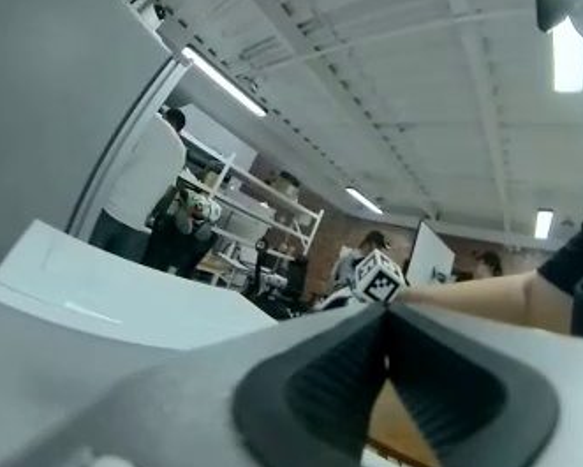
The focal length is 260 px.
If I'm looking through this camera, how far away is the point at x=157, y=265? Round it. Use a full sentence.
The point at x=157, y=265 appears at a camera distance of 2.0 metres.
What's the camera's distance to the point at x=384, y=118? Round it. Use a full sentence.
From where the picture was taken, the point at x=384, y=118 is about 2.6 metres away.
Say the depth of the point at x=349, y=57. Round it. Use a full sentence.
From the look of it, the point at x=349, y=57 is 2.0 metres from the camera.
If you stretched a string from the point at x=384, y=118 straight to the point at x=349, y=57, how long would it be? Round it. Use a full sentence.
In the real scene, the point at x=384, y=118 and the point at x=349, y=57 are separated by 0.9 metres, point to point.
what is distance of the point at x=360, y=152 to the camera
Round it. Use a full sentence.
From the look of it, the point at x=360, y=152 is 3.5 metres from the camera.
Depth check: which is nearer the camera, the point at x=240, y=39 or the point at x=546, y=129? Use a full sentence.
Comparing the point at x=240, y=39 and the point at x=546, y=129, the smaller distance from the camera belongs to the point at x=546, y=129.
